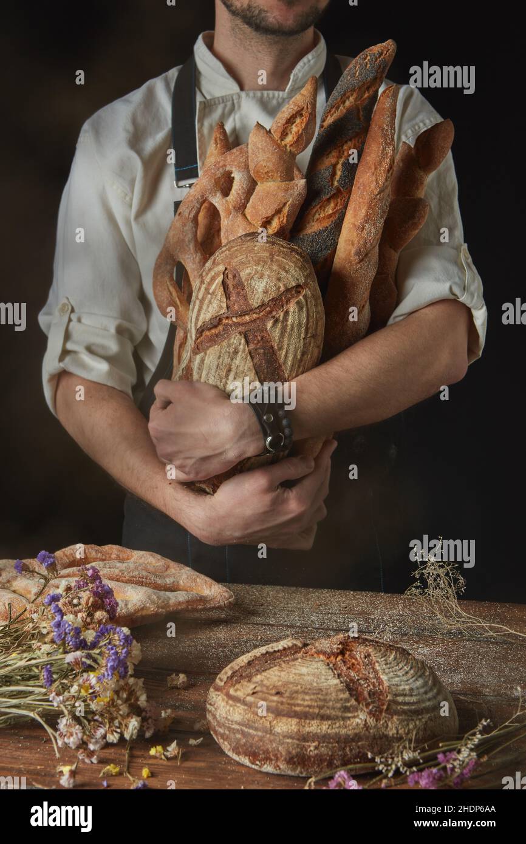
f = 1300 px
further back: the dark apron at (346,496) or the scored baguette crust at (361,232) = the dark apron
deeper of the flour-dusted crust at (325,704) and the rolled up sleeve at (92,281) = the rolled up sleeve
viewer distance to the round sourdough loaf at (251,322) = 4.5 feet
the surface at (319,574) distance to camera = 6.1 feet
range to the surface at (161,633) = 5.0 feet
